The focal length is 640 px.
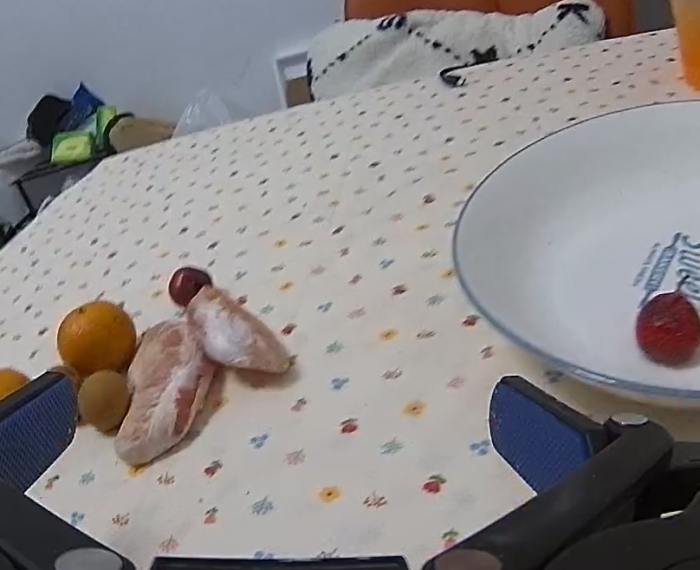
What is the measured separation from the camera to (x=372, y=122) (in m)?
0.515

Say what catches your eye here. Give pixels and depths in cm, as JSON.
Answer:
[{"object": "white bowl", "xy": [565, 204], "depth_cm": 29.9}, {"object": "red fruit", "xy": [667, 329], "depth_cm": 20.4}]

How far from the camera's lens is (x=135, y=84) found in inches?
74.10

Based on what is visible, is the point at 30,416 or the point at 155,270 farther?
the point at 155,270

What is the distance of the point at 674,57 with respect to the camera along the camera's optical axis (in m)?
0.445

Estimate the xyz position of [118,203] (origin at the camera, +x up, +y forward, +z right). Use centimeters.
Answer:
(6.9, 53.3, -20.0)

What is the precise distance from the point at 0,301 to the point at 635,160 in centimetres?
43.5

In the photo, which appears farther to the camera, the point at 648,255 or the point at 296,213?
the point at 296,213

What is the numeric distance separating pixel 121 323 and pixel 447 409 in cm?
17.0

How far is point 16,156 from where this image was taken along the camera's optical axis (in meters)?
1.893

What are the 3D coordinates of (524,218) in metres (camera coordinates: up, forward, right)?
(0.029, 0.289, 0.080)

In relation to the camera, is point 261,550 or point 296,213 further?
point 296,213

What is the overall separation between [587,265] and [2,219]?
89.96 inches

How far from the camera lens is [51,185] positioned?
2012mm

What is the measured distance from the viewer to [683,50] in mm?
393

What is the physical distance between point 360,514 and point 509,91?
38.1 cm

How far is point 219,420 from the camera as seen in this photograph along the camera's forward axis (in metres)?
0.268

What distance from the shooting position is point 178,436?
25.9 centimetres
